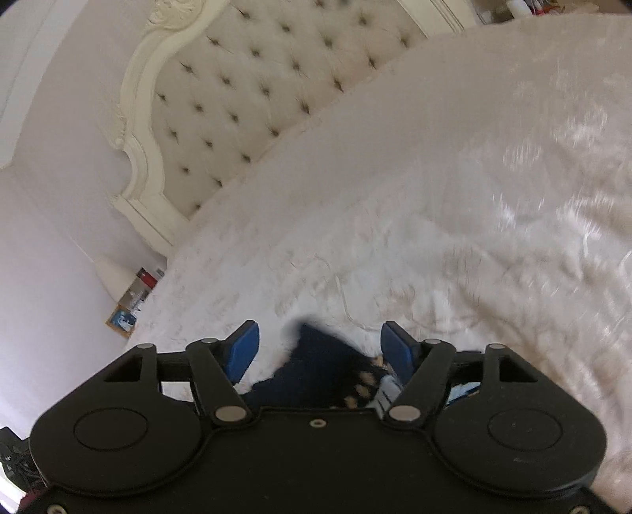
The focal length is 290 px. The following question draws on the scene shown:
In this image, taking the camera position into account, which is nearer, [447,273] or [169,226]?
[447,273]

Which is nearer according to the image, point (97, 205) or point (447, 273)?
point (447, 273)

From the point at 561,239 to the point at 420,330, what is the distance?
13.3 cm

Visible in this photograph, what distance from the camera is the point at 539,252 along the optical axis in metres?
0.176

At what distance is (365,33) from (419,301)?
42.83 inches

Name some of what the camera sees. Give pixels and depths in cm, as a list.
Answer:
- headboard (245,91): 88.9 cm

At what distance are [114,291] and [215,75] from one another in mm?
1090

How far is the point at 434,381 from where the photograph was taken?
0.071m

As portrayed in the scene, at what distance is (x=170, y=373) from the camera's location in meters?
0.082

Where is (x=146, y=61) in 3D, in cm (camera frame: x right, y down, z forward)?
(-66.2, -77.2, 77.4)

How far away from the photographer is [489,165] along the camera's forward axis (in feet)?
0.910

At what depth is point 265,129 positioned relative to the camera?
3.121 ft

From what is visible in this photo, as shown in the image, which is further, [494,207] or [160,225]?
[160,225]

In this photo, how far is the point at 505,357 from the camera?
0.080 metres

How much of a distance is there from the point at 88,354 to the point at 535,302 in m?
1.743

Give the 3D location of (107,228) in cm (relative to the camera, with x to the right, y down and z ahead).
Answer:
(-103.3, -18.2, 115.2)

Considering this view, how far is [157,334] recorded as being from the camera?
2.200 ft

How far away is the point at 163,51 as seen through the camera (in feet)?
2.525
